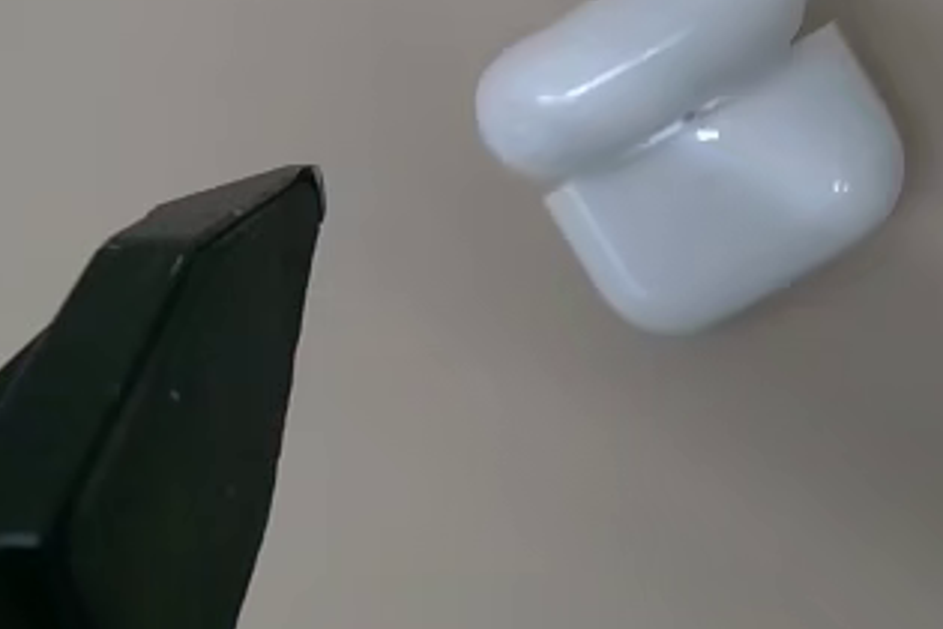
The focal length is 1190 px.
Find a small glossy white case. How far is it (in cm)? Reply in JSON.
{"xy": [713, 157], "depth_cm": 15.4}
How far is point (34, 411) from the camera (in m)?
0.06
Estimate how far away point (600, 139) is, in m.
0.15
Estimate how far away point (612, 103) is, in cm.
14.7
